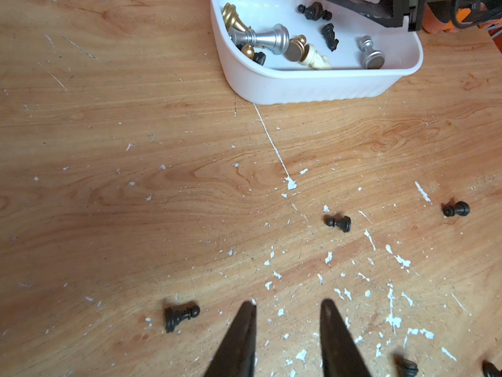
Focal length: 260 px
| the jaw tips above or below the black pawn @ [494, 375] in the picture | above |
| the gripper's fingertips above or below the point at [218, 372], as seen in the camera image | above |
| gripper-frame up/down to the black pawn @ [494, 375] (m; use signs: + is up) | -0.20 |
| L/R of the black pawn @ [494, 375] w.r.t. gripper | right |
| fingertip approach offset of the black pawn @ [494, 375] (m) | 0.08 |
